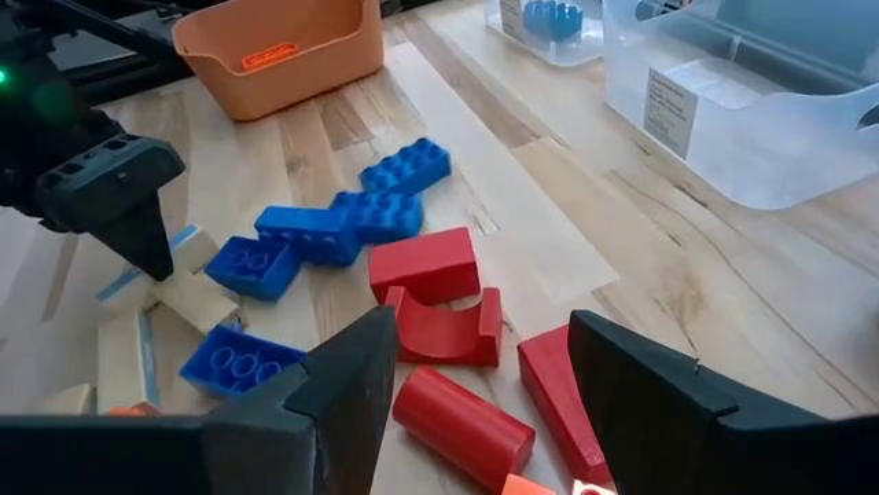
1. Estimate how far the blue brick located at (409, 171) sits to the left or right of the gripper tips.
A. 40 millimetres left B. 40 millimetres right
A. 40 millimetres left
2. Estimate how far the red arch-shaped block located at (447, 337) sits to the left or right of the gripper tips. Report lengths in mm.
12 millimetres left
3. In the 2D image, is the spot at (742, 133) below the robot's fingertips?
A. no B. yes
A. no
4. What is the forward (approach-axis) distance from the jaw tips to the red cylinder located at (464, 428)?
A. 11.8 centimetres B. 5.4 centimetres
B. 5.4 centimetres
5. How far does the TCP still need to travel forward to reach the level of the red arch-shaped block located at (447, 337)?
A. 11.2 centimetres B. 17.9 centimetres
A. 11.2 centimetres
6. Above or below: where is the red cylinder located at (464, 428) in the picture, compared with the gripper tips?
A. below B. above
A. below
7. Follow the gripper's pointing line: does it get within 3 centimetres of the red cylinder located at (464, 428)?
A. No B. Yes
A. No
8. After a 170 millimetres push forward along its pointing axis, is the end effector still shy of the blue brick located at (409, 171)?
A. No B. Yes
B. Yes
